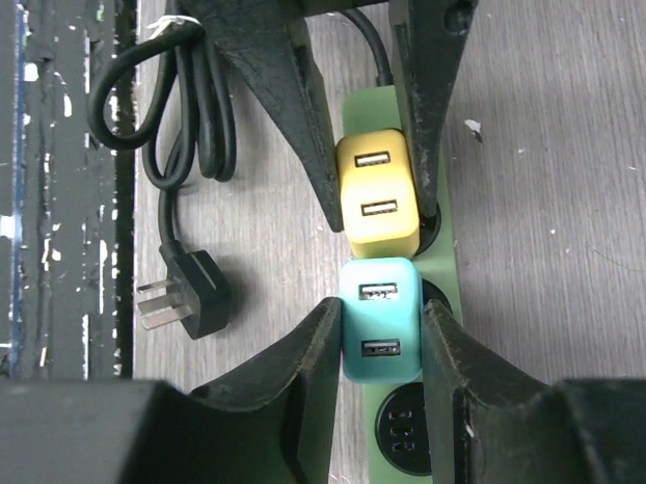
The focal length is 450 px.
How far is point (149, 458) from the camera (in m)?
0.03
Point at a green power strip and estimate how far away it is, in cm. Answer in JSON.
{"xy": [370, 113], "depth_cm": 21.1}
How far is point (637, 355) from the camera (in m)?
0.22
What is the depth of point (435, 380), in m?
0.08
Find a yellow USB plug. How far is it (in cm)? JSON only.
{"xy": [379, 203], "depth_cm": 15.4}
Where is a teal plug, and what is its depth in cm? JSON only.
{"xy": [379, 280], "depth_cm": 14.4}
